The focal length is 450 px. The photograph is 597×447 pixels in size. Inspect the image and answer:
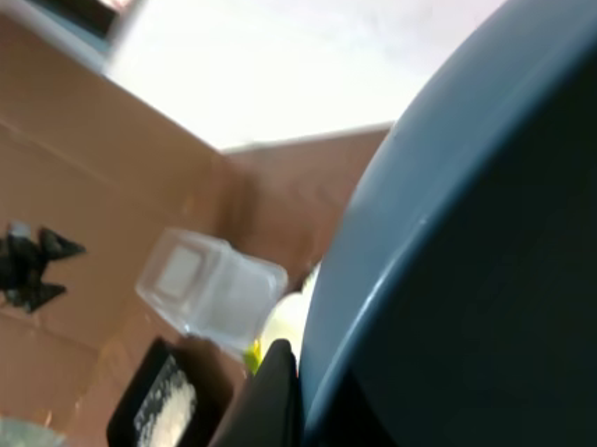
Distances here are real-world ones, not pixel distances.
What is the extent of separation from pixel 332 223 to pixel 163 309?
0.31 metres

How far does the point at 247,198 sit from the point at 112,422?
47.8 cm

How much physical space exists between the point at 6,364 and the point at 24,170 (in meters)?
0.46

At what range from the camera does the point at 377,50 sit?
0.50m

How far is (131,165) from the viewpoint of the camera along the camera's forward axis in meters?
1.17

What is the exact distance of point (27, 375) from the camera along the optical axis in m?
1.09

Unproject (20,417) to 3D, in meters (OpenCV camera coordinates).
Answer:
(-0.672, 0.468, 1.091)

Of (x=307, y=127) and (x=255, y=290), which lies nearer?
(x=255, y=290)

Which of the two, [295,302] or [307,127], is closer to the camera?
[295,302]

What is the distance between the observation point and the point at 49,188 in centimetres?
106.8

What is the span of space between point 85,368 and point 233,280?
0.75 m

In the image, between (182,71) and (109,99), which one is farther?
(109,99)

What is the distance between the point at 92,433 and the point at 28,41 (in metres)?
0.90

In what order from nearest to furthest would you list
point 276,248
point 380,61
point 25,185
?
point 380,61 < point 276,248 < point 25,185

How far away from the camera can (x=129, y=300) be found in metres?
1.18

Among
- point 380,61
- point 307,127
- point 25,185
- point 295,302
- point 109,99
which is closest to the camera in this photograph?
point 295,302

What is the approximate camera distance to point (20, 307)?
73.1 cm

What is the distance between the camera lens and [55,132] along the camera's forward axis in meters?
1.07

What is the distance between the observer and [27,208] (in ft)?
3.43

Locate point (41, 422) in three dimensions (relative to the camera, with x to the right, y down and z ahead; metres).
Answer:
(-0.632, 0.490, 1.112)

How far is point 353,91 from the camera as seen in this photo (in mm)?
611

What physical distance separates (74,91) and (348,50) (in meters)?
0.83

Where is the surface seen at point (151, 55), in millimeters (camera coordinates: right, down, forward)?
(-283, -326, 858)
